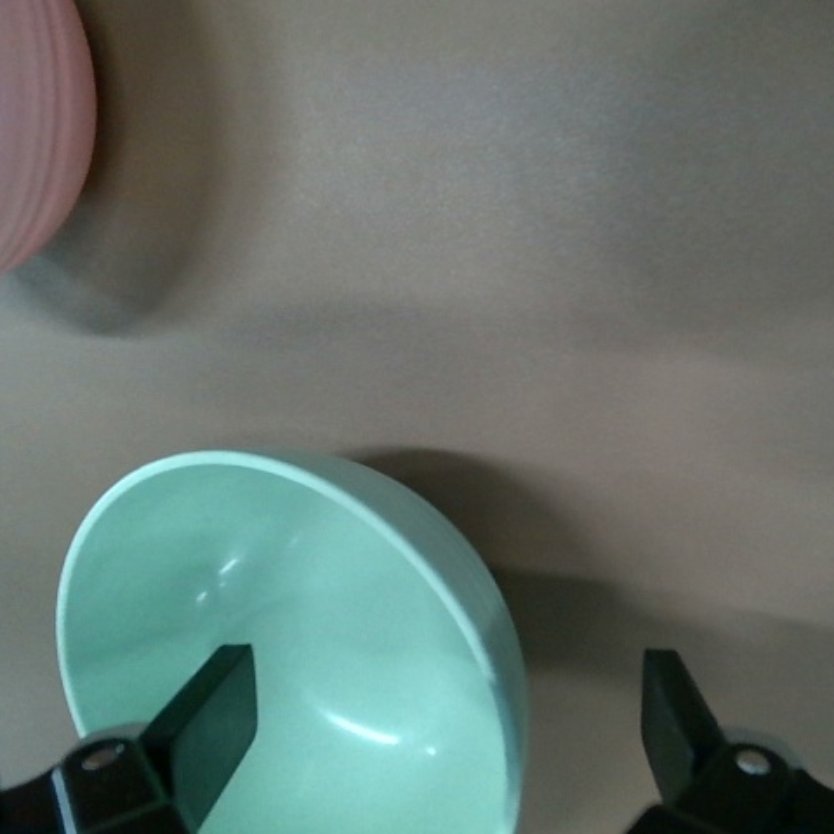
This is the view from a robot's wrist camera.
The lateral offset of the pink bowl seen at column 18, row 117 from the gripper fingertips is 11 centimeters left.
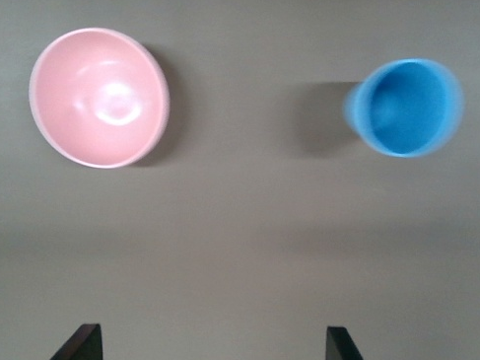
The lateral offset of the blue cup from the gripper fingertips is 19 centimeters right.
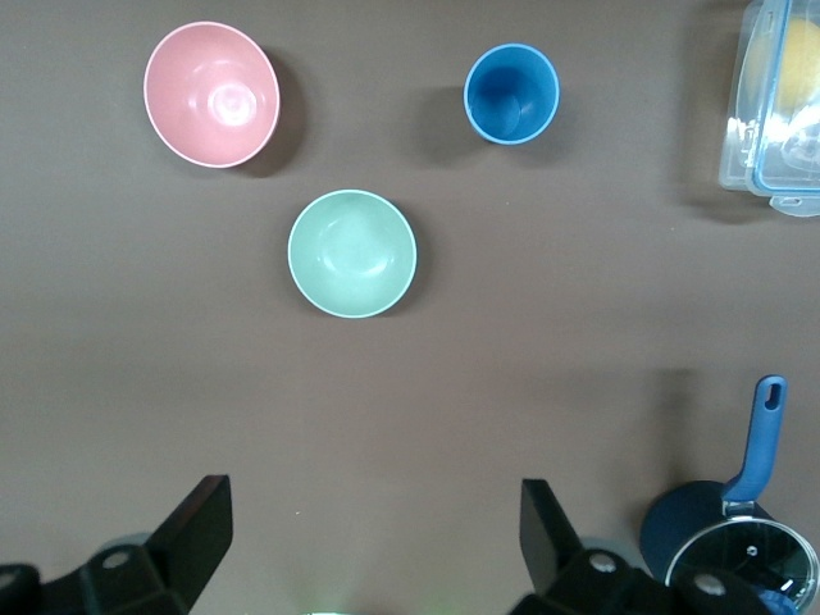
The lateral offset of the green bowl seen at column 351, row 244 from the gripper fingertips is 6 centimeters left.
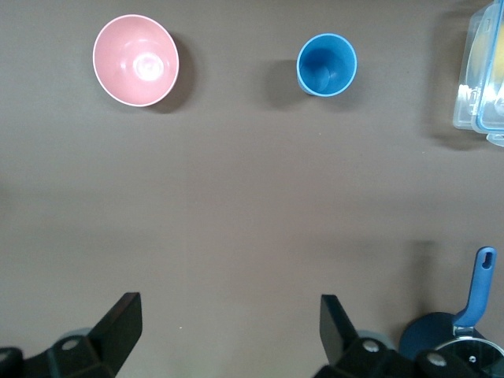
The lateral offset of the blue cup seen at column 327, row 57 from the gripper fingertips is 13 centimeters right.
